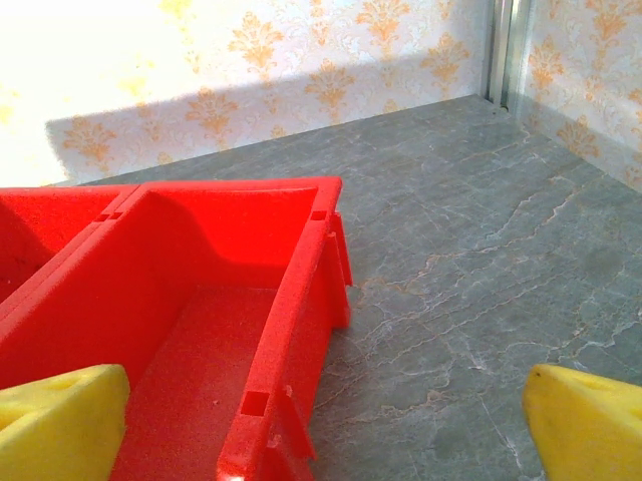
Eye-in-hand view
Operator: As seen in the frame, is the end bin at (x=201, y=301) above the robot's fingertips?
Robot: Yes.
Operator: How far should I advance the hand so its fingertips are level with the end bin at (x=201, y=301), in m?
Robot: Approximately 0.140 m.
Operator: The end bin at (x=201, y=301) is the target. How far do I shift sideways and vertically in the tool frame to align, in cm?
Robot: Aligning the claw with the end bin at (x=201, y=301) in gripper coordinates takes 8.0 cm to the left and 7.5 cm down.
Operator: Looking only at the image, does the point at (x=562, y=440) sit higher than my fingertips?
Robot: No.
